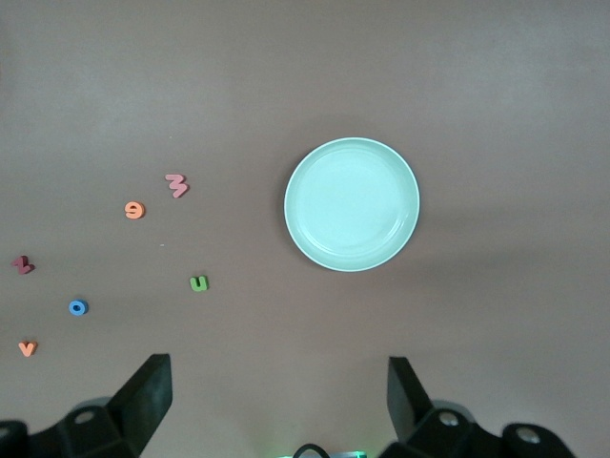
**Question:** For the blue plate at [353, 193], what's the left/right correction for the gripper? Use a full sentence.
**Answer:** For the fingers to line up with the blue plate at [353, 193], the hand should shift 83 millimeters to the right.

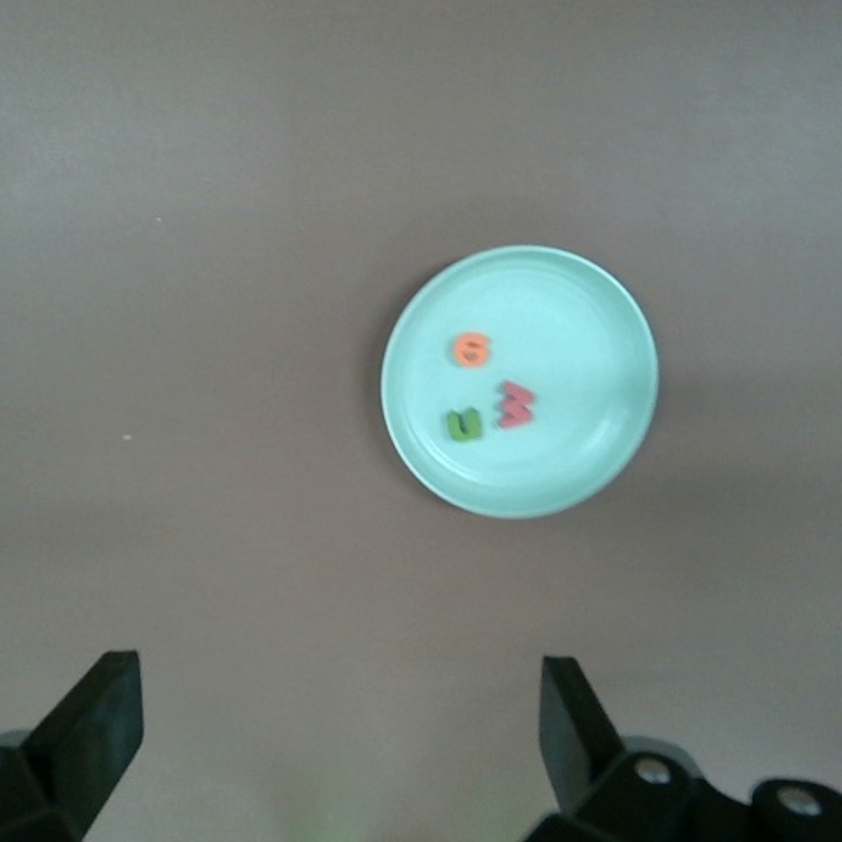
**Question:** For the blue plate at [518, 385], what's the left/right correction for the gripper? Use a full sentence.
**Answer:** For the fingers to line up with the blue plate at [518, 385], the hand should shift 108 millimeters to the right.

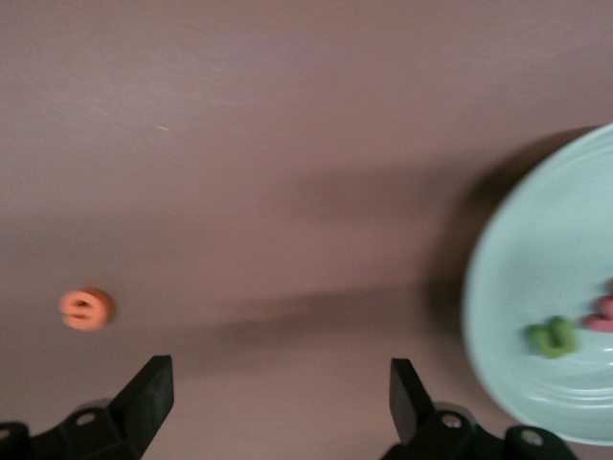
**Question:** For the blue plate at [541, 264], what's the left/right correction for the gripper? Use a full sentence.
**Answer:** For the fingers to line up with the blue plate at [541, 264], the hand should shift 150 millimeters to the right.

